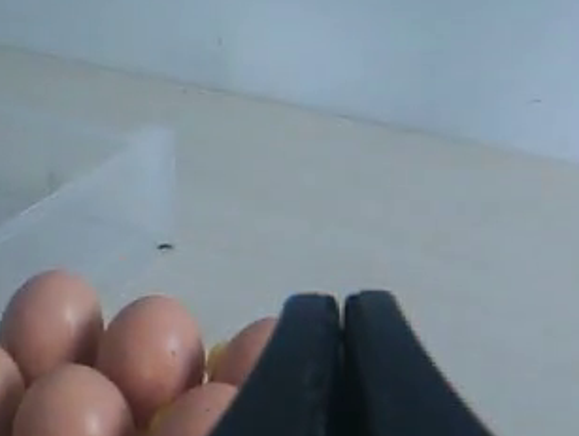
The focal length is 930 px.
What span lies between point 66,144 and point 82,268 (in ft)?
0.274

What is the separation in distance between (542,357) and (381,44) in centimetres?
27.0

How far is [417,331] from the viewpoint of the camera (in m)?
0.486

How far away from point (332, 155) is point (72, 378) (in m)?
0.339

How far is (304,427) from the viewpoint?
0.088 metres

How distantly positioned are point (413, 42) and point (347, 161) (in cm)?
9.7

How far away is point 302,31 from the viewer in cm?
67.2

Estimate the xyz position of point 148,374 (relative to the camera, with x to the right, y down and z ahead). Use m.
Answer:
(-0.053, 0.058, 0.366)

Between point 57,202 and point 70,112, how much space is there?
25.9 centimetres

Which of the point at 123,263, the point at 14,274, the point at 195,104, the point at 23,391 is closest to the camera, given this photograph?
the point at 23,391

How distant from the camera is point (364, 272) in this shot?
0.527 meters

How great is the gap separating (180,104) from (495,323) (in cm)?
31.7

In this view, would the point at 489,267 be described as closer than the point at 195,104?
Yes

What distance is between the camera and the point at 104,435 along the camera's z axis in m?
0.334

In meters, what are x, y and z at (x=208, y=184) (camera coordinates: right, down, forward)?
(-0.052, -0.022, 0.605)

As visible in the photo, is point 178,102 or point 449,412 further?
point 178,102

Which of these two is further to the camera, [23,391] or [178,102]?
[178,102]

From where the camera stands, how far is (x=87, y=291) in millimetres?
400

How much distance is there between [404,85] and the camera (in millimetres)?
663

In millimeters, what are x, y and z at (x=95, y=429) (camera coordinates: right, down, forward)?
(-66, 71, 332)

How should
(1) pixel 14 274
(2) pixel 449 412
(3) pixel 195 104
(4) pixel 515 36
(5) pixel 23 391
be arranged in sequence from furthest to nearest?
(3) pixel 195 104, (4) pixel 515 36, (1) pixel 14 274, (5) pixel 23 391, (2) pixel 449 412

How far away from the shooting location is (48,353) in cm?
38.1

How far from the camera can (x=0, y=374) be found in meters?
0.353
